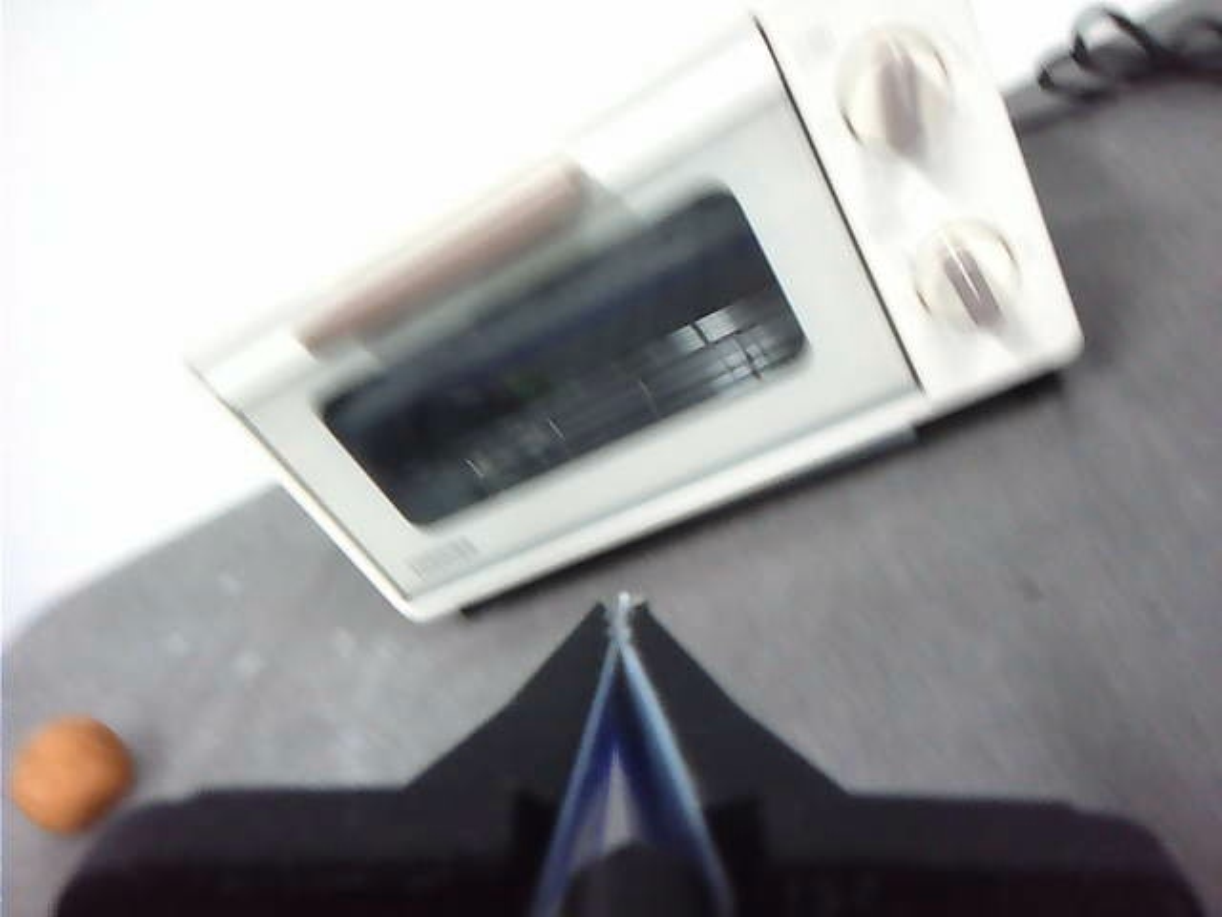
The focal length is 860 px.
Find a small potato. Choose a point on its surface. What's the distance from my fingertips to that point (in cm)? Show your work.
Where the fingertips would meet: pixel (625, 621), depth: about 13.4 cm
Small potato: pixel (69, 772), depth: about 52.0 cm
Ahead = object depth - fingertip depth = 52.0 - 13.4 = 38.6 cm
Right of the fingertips: about -33.6 cm
Down from the fingertips: about 16.6 cm
Distance = sqrt(ahead^2 + right^2 + down^2) = sqrt(38.6^2 + (-33.6)^2 + 16.6^2) = 53.8 cm
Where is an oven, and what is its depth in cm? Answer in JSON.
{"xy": [631, 325], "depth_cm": 37.8}
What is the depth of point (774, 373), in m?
0.382
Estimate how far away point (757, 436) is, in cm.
40.0
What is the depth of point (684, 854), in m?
0.082
